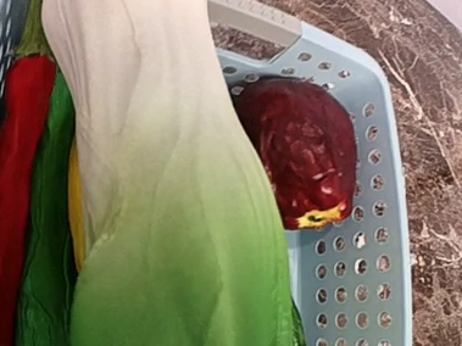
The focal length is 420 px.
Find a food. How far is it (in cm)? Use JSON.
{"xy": [298, 126], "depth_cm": 19.8}
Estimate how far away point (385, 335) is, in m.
0.20
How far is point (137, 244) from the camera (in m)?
0.08
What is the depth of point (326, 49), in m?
0.20
